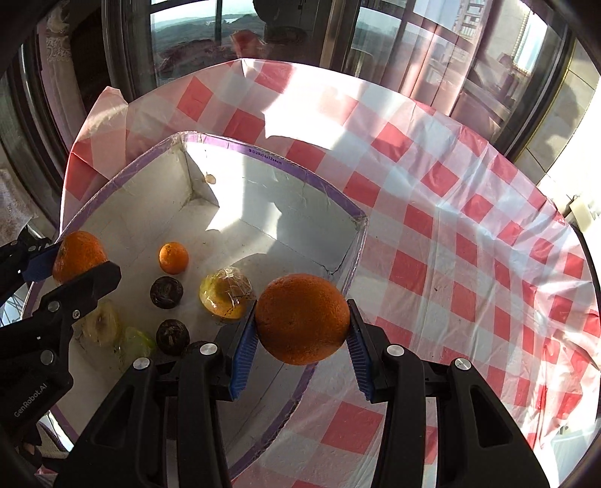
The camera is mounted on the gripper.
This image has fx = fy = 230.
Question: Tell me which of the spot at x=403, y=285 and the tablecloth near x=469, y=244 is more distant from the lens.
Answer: The tablecloth near x=469, y=244.

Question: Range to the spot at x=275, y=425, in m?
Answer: About 0.111 meters.

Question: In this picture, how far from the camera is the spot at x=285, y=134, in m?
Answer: About 0.361 meters.

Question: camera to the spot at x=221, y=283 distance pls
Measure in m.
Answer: About 0.233 meters.

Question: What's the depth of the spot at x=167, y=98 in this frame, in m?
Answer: About 0.215 meters.

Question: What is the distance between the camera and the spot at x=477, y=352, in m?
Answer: About 0.254 meters.

